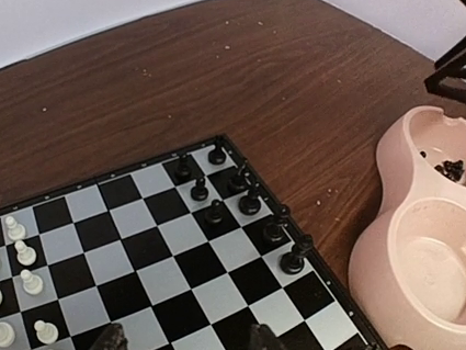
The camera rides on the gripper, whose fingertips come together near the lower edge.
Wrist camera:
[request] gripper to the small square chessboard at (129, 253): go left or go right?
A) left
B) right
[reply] A)
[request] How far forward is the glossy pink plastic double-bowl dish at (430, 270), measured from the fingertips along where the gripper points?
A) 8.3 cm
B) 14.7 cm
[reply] B)
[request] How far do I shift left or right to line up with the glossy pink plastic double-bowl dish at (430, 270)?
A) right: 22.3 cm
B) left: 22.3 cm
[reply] A)
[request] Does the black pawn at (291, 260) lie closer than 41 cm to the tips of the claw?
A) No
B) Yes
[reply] B)
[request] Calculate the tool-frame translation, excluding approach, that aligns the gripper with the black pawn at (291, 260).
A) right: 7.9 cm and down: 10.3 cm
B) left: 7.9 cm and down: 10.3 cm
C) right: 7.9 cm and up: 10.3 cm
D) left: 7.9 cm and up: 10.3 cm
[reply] A)
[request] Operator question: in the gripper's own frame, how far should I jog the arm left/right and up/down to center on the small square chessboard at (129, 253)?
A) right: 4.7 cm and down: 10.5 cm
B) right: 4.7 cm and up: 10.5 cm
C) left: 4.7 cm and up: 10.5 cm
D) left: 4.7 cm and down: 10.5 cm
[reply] D)
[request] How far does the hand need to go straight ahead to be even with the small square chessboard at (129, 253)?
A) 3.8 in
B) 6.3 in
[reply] B)
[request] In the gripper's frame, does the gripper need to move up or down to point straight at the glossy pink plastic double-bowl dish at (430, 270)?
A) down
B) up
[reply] A)
